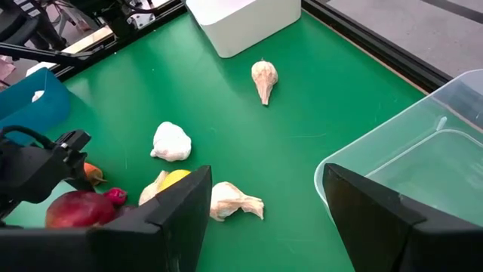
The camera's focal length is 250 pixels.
Operator: To center the gripper on the garlic bulb at (264,74), go left or right?
A. right
B. left
Robot: A
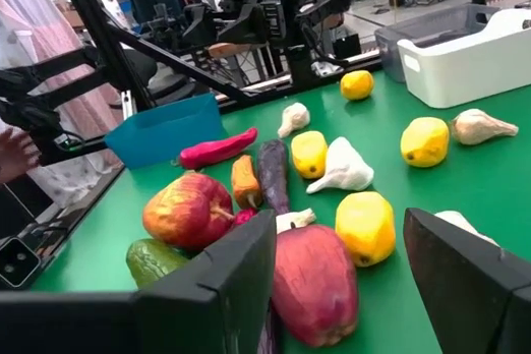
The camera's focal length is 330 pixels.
Operator: To center the gripper on the cucumber, go left or right?
A. right
B. left
Robot: B
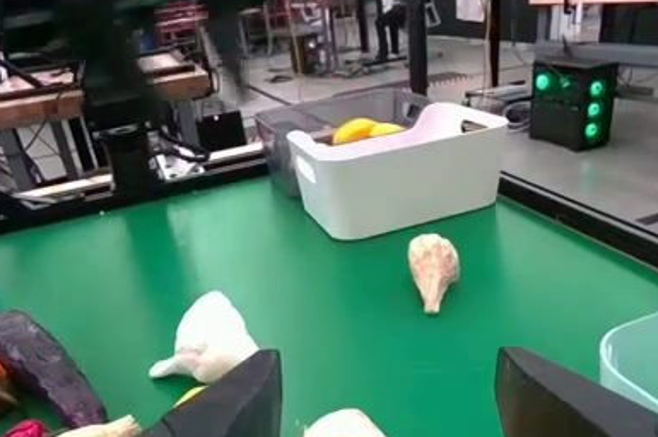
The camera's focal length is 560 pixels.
Operator: To center the gripper on the dark purple toy eggplant at (14,342), go left or right?
A. left
B. right
Robot: A
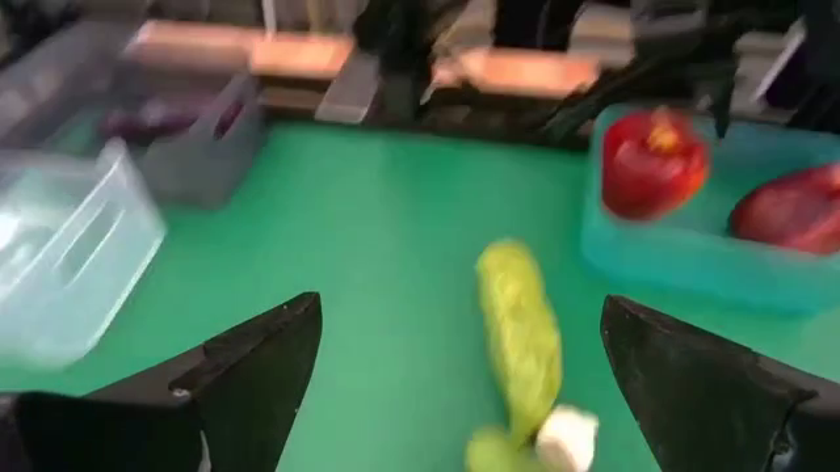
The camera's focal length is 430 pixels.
Operator: To center the gripper on the apple at (654,164), go left or right?
A. left
B. right
Robot: B
